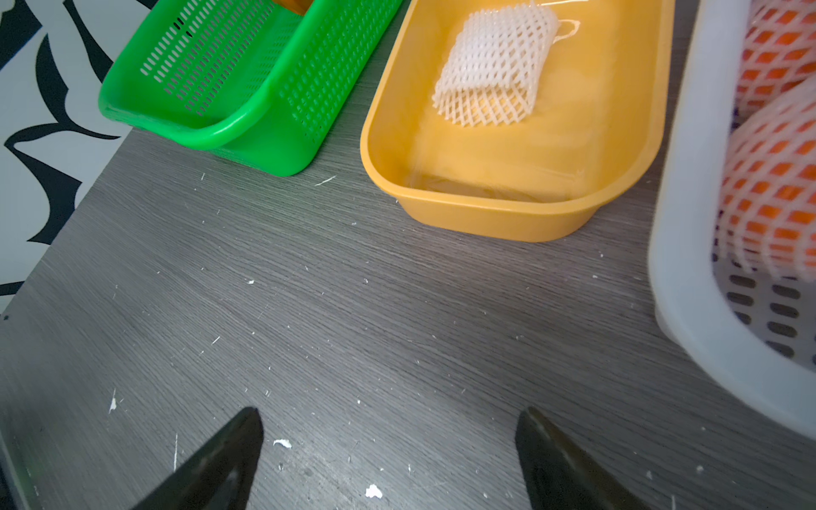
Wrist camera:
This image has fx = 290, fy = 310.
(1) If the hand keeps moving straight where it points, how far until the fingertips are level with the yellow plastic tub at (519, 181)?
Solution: Around 151 mm forward.
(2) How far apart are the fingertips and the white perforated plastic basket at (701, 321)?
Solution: The white perforated plastic basket at (701, 321) is 90 mm away.
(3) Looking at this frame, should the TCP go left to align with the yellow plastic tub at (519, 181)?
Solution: no
